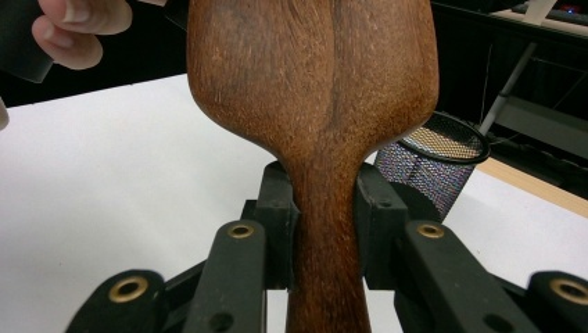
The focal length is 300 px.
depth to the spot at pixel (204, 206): 29 cm
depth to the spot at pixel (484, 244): 29 cm
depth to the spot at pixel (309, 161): 8 cm
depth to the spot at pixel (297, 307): 8 cm
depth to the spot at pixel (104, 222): 26 cm
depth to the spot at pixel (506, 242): 30 cm
